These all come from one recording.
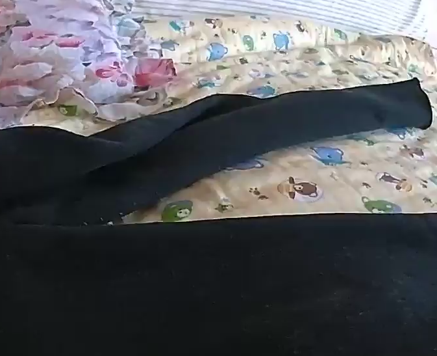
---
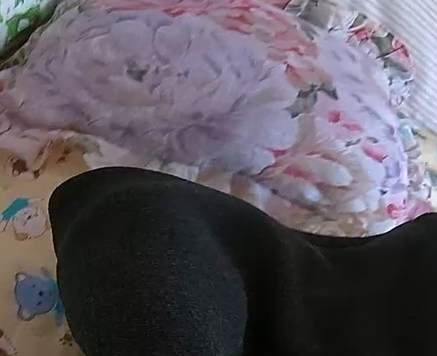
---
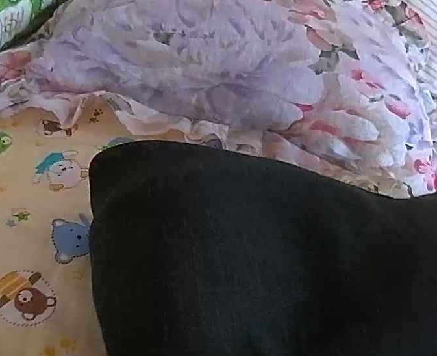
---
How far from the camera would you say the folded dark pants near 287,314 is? ~130 mm
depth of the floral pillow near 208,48 ~308 mm
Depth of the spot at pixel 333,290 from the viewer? ~143 mm
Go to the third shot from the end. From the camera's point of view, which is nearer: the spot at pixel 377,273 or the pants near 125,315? The pants near 125,315
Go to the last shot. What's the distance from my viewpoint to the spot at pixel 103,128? ~273 mm
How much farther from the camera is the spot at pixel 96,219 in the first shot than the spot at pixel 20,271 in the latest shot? 62 mm
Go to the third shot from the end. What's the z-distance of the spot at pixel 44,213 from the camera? ~217 mm
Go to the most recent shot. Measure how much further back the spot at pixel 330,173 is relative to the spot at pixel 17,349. ~163 mm
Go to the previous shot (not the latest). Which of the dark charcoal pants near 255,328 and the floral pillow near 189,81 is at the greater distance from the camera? The floral pillow
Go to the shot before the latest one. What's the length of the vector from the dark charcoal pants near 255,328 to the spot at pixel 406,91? ~458 mm
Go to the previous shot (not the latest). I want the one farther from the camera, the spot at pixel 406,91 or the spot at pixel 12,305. The spot at pixel 406,91
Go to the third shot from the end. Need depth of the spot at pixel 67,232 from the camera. ~212 mm
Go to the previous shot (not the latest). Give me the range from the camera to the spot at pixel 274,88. ~319 mm
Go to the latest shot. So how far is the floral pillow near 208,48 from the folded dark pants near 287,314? ~234 mm
